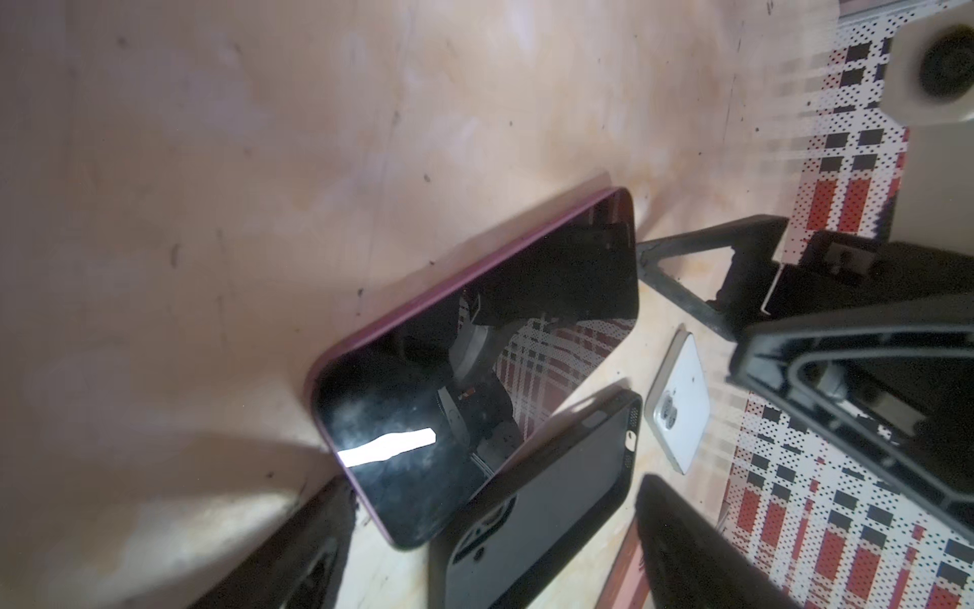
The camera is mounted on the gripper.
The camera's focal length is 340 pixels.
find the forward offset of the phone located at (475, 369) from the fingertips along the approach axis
around 30 millimeters
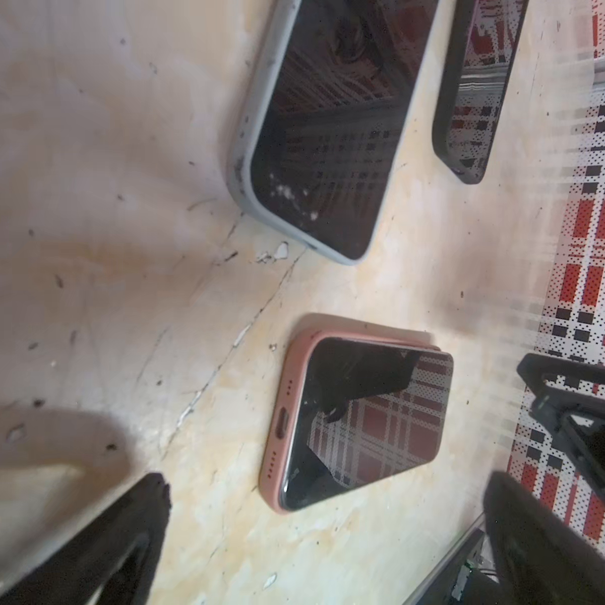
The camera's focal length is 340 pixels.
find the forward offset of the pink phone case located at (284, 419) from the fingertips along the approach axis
around 44 millimeters
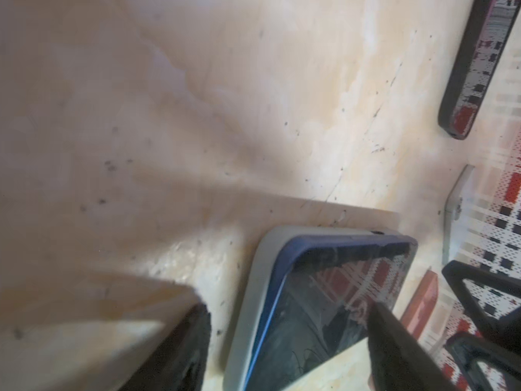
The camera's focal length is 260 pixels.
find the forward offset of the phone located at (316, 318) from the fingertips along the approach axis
around 16 millimeters
